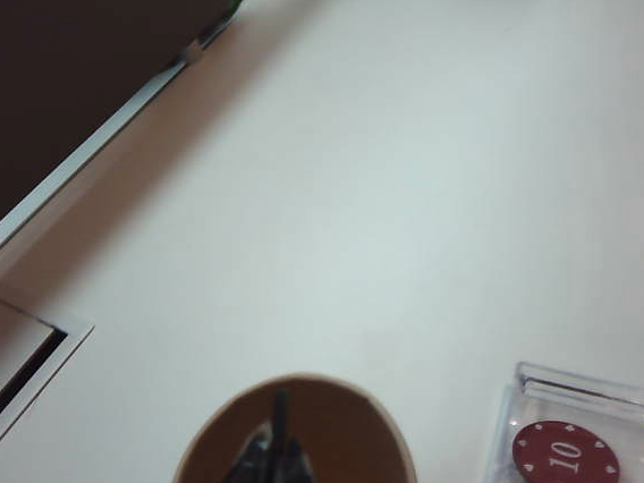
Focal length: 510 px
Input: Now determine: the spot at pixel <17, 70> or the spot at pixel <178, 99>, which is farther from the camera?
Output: the spot at pixel <178, 99>
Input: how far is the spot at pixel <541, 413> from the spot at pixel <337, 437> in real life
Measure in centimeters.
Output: 10 cm
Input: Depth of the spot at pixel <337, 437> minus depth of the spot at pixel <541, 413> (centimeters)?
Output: -5 cm
